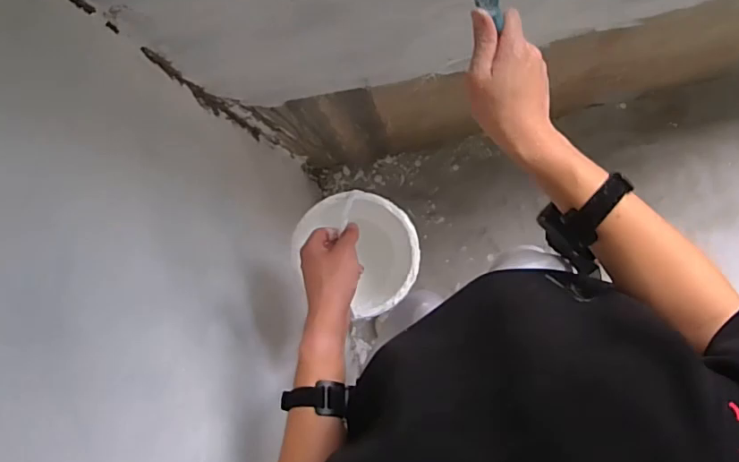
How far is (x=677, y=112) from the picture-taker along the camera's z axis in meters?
1.47

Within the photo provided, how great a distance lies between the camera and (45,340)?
0.39 m

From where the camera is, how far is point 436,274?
5.096 feet

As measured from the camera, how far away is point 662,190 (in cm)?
133.0

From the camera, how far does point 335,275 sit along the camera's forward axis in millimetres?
583

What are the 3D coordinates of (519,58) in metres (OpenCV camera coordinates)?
(0.130, -0.149, 0.451)

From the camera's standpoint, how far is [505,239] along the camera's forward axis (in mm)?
1598

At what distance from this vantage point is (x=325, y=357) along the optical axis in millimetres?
549

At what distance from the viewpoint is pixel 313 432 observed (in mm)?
510

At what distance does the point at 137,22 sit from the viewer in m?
0.56
